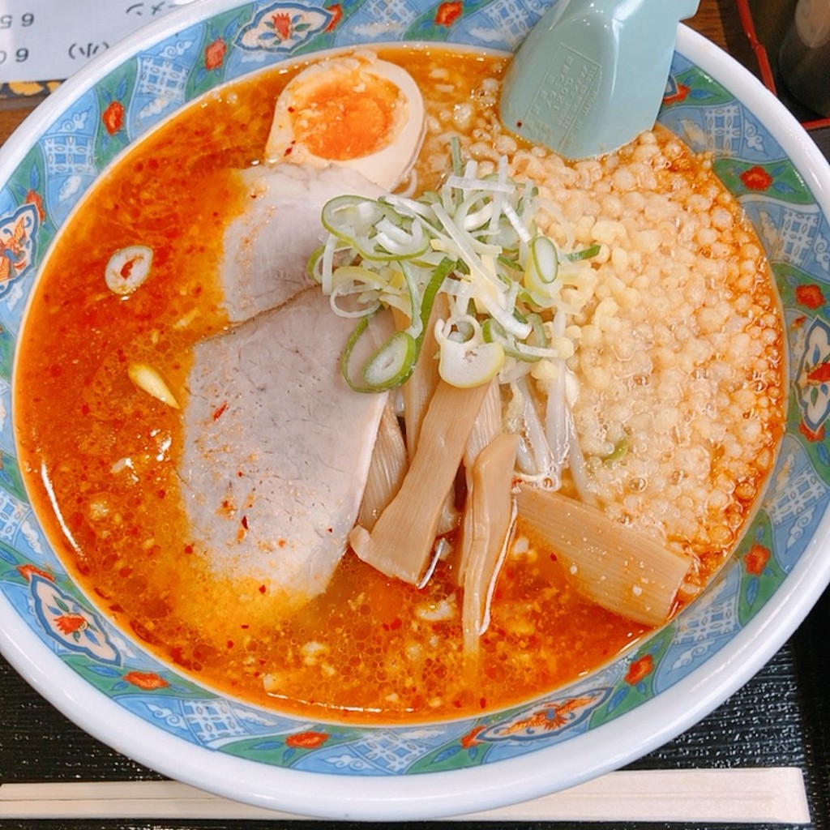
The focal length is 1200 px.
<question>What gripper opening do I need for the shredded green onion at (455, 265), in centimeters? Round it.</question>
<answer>approximately 8 centimeters</answer>
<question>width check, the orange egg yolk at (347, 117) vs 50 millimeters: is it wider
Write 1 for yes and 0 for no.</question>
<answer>0</answer>
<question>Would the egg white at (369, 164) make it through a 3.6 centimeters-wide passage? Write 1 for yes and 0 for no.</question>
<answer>0</answer>
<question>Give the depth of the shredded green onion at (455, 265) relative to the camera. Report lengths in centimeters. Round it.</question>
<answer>approximately 33 centimeters</answer>
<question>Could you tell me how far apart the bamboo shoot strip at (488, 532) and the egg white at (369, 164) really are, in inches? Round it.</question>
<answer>approximately 5 inches</answer>
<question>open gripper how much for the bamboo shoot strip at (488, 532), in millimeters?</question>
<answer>approximately 12 millimeters</answer>
